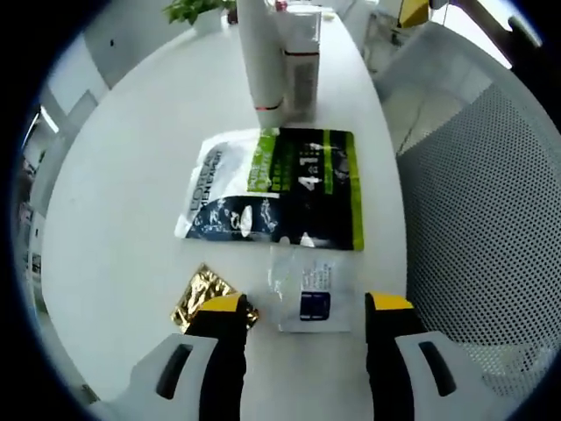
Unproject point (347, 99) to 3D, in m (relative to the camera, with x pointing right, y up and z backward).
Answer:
(0.062, 0.148, -0.198)

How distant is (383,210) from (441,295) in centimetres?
9.3

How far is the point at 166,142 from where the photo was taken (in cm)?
18.1

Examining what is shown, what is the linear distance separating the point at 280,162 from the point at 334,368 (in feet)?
0.589

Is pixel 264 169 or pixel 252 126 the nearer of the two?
pixel 264 169

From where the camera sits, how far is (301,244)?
0.137 m

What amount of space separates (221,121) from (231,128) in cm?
2.4

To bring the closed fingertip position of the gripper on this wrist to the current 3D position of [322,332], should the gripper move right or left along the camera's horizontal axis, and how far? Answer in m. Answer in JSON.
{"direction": "right", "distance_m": 0.020}

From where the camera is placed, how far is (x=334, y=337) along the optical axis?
0.380ft

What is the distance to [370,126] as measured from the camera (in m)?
0.181

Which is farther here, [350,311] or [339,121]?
[339,121]

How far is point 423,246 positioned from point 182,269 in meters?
0.217

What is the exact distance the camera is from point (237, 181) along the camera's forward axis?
0.505ft

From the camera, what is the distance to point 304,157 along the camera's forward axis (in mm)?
162

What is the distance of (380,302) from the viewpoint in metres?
0.086

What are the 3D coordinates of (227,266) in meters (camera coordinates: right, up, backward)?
(-0.056, -0.039, -0.134)

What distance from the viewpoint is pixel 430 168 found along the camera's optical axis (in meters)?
0.159

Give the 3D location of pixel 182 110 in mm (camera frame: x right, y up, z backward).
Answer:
(-172, 155, -202)

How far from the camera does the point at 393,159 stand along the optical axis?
167 millimetres

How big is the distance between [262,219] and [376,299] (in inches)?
3.91

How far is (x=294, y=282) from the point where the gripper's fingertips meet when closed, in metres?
0.006

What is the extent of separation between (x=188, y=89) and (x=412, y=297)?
0.422 m

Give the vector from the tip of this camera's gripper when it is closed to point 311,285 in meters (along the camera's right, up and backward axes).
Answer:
(0.012, 0.000, -0.005)

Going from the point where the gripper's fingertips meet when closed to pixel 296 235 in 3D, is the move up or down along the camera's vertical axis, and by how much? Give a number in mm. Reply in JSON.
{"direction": "up", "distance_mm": 36}

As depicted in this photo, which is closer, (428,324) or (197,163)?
(428,324)

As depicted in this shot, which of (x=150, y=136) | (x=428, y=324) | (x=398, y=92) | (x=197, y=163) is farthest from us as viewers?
(x=398, y=92)

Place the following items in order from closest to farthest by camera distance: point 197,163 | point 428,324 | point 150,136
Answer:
point 428,324 < point 197,163 < point 150,136
